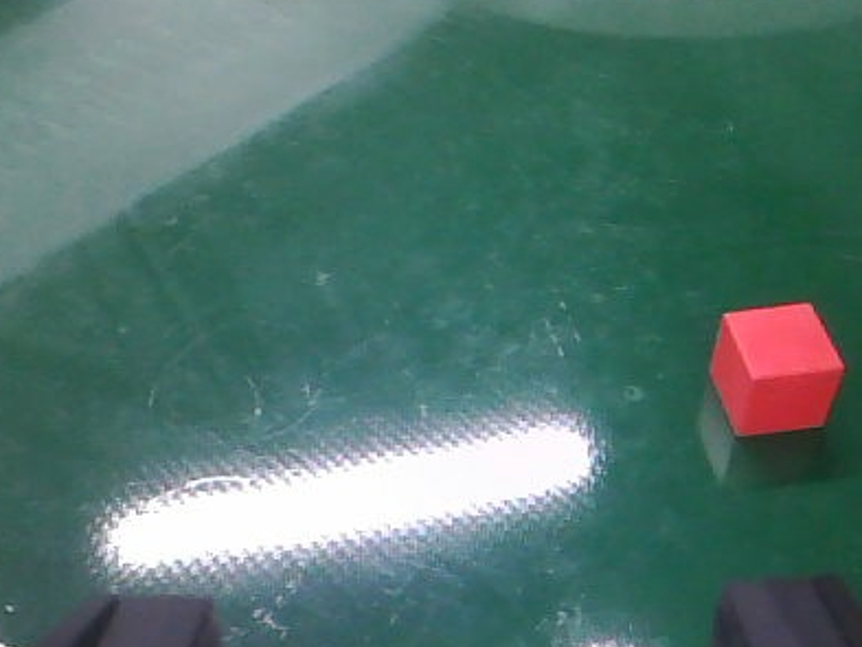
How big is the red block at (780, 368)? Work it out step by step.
Real size ≈ 4.9 cm
Edge pixels: (714, 377), (840, 361)
Size in pixels = √((840 - 714)² + (377 - 361)²) = 127 px
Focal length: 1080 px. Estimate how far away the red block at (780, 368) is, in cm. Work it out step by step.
Distance = focal length × real size / size in pixels = 1080 × 4.9 / 127 = 41.7 cm
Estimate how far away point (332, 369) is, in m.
0.445
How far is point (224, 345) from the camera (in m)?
0.455
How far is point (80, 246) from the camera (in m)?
0.498
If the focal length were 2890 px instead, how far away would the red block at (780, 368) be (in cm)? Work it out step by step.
Distance = focal length × real size / size in pixels = 2890 × 4.9 / 127 = 111.5 cm
